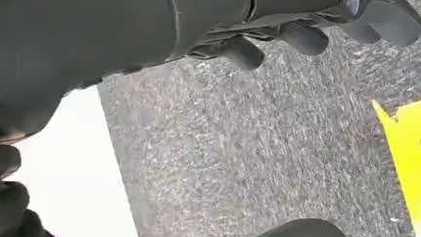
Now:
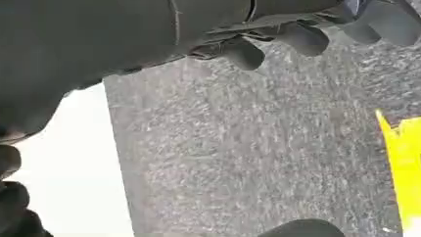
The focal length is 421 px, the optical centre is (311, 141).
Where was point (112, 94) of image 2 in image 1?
[111, 117]
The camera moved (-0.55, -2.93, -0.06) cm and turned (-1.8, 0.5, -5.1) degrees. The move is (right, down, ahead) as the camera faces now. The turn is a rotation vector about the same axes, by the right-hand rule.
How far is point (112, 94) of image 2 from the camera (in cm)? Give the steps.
In image 1: (111, 117)
Lens distortion: small
With the camera's turn undone = (111, 117) rotated by (1.8, -0.5, 5.1) degrees = (109, 86)
Disparity in y = 86 - 94 = -8 px, too small to triangulate
Depth: about 137.7 cm
